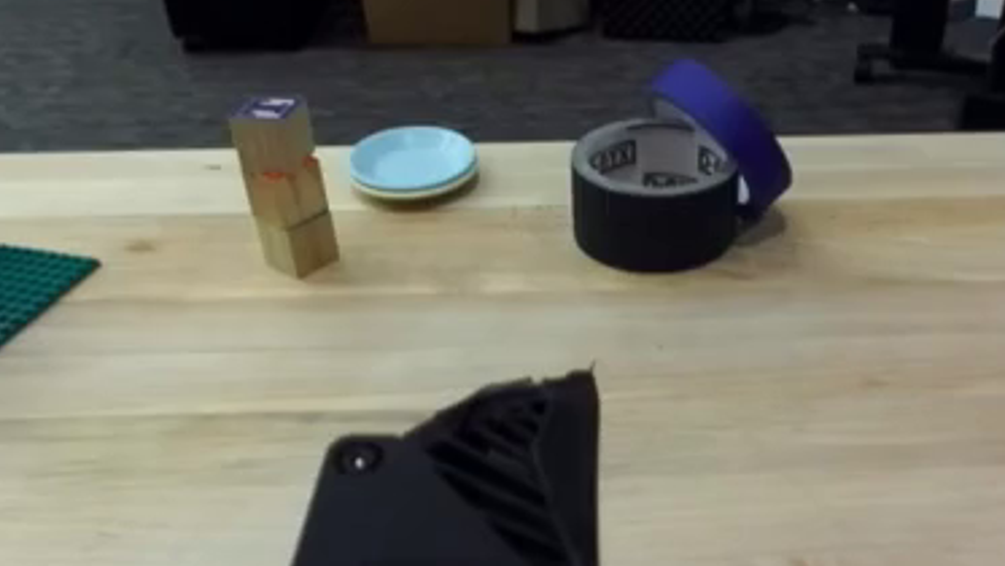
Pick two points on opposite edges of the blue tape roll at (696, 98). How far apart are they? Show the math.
Real span ~ 9.1 cm
Opposite edges: (668, 67), (778, 197)
Span in pixels = sqrt((778 - 668)**2 + (197 - 67)**2) = 170 px
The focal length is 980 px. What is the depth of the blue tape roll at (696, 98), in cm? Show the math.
Distance = focal length * real span / span in pixels = 980 * 9.1 / 170 = 52.5 cm
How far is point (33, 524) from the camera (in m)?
0.391
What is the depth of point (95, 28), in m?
3.390
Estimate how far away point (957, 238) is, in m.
0.555
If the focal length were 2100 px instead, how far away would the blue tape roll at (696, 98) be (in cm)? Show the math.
Distance = focal length * real span / span in pixels = 2100 * 9.1 / 170 = 112.4 cm
